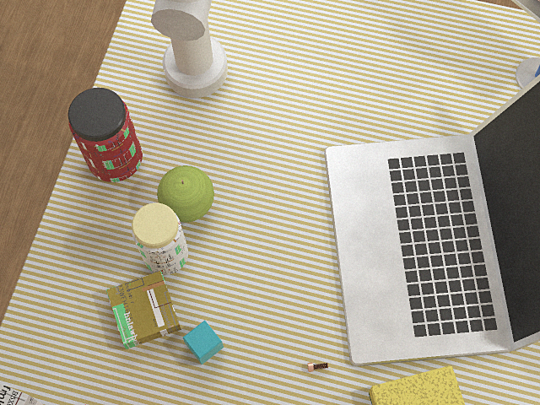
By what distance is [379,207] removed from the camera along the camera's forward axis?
1.263 metres

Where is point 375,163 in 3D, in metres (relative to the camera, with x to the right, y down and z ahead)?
(0.153, -0.057, 1.289)

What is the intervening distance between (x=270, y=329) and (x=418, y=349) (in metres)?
0.200

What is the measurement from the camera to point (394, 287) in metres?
1.218

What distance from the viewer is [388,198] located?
4.159 ft

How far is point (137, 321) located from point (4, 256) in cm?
102.5

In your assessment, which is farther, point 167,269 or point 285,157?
point 285,157

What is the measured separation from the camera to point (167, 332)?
47.30 inches

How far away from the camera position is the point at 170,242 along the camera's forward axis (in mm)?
1148

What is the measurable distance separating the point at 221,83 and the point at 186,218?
0.775 ft

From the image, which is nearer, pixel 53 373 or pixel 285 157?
pixel 53 373

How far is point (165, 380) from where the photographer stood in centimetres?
118.6

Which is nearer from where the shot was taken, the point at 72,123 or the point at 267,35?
the point at 72,123

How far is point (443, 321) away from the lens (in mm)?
1199

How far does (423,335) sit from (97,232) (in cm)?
47.6

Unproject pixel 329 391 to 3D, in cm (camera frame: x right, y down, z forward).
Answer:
(7.8, 25.0, 117.8)

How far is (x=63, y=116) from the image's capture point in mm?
2248
